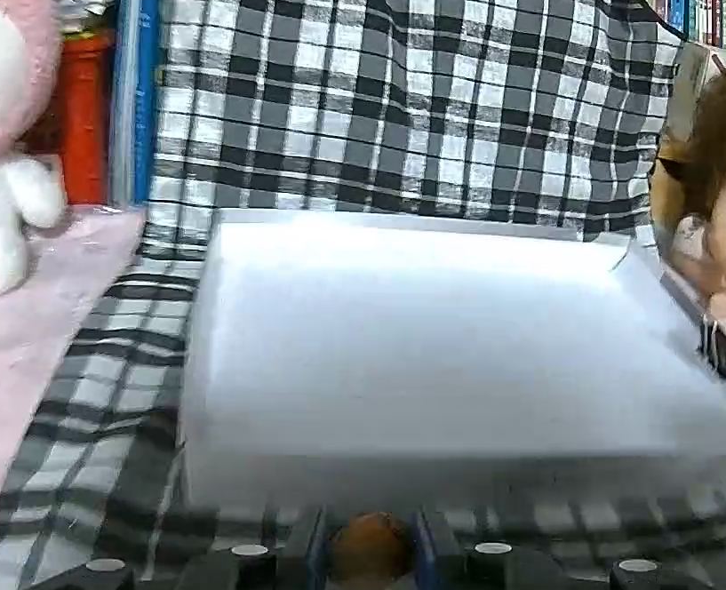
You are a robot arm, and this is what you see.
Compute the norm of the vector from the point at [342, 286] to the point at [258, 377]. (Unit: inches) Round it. About 4 in.
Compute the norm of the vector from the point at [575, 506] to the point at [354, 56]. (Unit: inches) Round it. About 13 in.
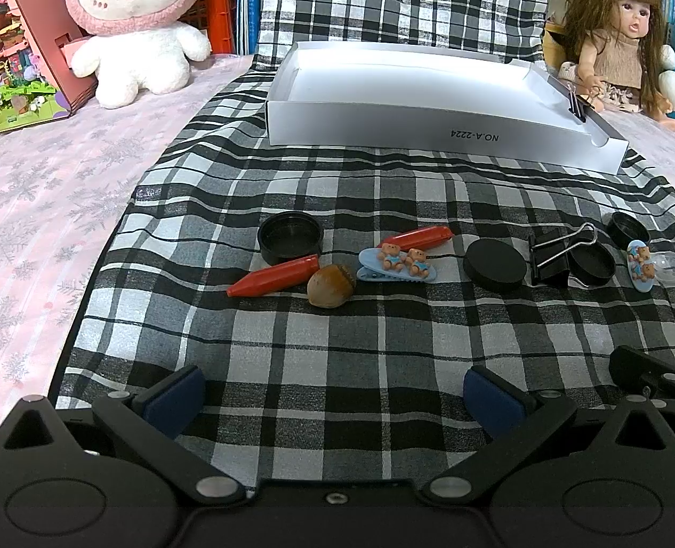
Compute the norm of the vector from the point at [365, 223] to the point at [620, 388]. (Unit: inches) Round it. About 6 in.
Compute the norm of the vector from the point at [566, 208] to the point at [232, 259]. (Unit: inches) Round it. About 8 in.
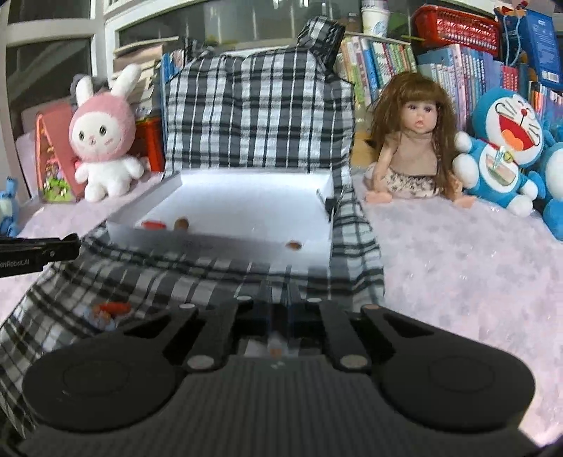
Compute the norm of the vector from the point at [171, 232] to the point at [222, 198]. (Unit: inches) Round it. About 6 in.
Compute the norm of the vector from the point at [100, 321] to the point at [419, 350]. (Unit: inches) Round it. About 10 in.
